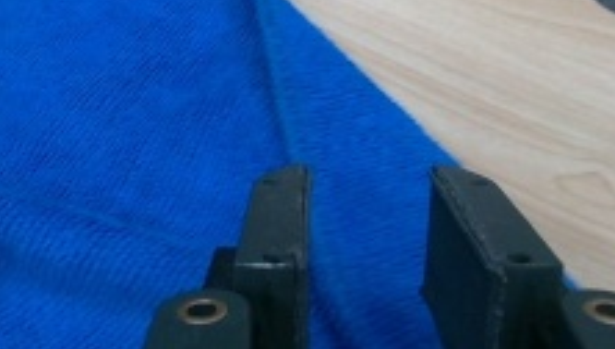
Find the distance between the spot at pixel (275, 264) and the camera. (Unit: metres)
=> About 0.076 metres from the camera.
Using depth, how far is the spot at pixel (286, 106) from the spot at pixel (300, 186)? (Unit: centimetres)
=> Estimated: 8.4 centimetres.
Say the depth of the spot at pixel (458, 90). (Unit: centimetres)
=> 18.9 centimetres, roughly.
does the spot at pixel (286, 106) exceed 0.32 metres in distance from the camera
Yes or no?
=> no
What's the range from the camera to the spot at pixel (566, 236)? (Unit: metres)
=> Roughly 0.162 metres from the viewpoint.
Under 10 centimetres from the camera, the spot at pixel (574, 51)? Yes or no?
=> no
